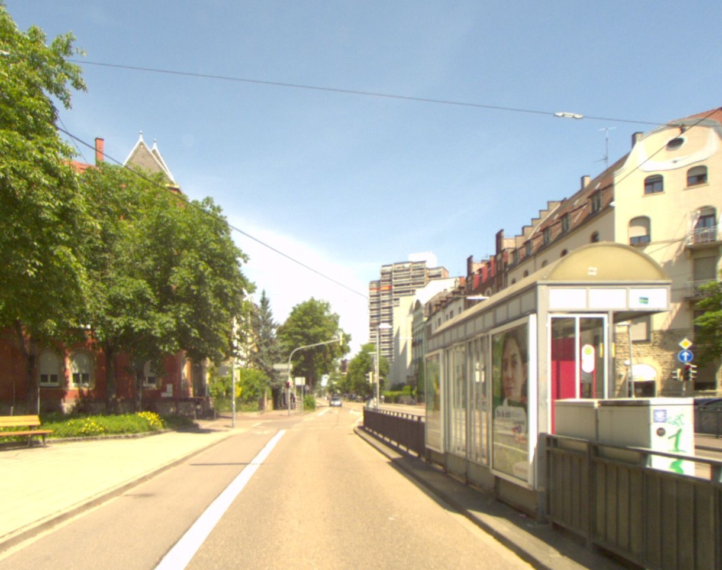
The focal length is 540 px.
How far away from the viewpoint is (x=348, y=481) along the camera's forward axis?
9.77 metres

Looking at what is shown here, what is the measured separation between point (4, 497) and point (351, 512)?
5426 mm

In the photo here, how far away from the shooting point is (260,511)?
23.4 ft

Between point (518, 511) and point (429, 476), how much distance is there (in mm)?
3944

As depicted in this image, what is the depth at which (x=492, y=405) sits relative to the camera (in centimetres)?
695

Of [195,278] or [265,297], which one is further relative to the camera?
[265,297]

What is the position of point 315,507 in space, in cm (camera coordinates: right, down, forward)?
(-68, 322, 742)

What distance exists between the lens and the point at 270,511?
23.4 ft

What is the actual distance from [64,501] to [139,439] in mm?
9823

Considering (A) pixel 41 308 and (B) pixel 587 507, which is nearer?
(B) pixel 587 507

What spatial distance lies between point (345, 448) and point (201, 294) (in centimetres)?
834

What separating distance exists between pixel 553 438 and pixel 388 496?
11.5 feet

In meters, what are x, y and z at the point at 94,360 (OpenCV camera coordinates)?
(-18.27, 4.91, 34.59)

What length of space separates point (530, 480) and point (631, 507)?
1577mm

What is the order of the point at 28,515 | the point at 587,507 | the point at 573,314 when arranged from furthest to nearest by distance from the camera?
the point at 28,515 → the point at 573,314 → the point at 587,507

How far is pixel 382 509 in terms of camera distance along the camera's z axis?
732 centimetres

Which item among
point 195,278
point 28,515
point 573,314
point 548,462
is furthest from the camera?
point 195,278

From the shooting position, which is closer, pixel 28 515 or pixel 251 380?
pixel 28 515

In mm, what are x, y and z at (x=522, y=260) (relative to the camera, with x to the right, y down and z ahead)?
(16347, -2091, 60629)

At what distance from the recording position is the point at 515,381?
613 centimetres

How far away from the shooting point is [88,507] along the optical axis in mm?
7011

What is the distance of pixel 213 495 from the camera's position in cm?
834

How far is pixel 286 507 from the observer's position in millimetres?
7394
